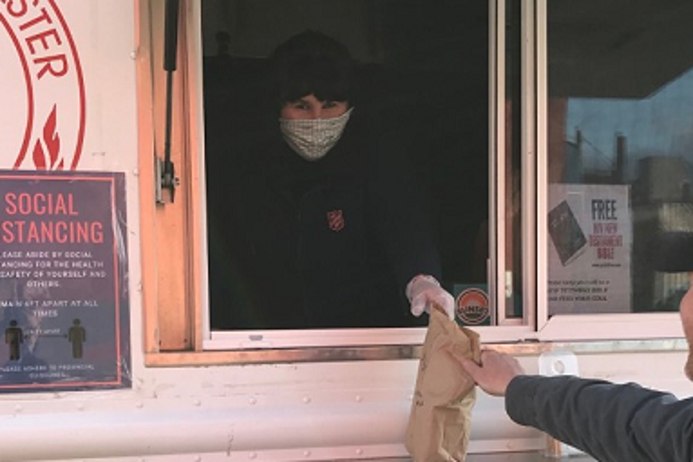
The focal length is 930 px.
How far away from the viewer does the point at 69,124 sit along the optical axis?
188cm

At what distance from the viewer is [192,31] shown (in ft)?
6.52

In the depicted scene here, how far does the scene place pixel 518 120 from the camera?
2.27 m

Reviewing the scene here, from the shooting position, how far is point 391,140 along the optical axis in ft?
8.53

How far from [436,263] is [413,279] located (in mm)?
107

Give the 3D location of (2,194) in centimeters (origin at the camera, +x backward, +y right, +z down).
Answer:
(-184, -67, -7)

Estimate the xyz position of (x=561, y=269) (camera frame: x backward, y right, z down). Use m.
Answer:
(-2.46, 0.57, 0.10)

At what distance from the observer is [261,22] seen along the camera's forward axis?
3211 mm

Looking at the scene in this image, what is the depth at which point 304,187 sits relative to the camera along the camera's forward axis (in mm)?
2494

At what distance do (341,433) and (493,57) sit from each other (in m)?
0.97

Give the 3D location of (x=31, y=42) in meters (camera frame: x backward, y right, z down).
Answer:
(-1.86, -0.62, -0.37)

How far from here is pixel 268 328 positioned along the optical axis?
2.30 meters

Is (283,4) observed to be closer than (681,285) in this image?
No

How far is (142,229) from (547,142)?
106cm

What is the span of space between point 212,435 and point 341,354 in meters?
0.33

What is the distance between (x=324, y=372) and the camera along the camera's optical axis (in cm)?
204

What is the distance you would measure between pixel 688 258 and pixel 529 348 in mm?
810

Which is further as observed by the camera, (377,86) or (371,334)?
(377,86)

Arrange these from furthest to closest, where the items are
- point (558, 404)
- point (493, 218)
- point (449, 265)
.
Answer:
point (449, 265)
point (493, 218)
point (558, 404)

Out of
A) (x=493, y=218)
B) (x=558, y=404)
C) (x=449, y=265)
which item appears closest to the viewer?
(x=558, y=404)

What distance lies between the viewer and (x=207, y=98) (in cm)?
258

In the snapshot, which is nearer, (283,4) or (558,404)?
(558,404)

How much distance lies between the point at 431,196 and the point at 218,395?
3.78ft
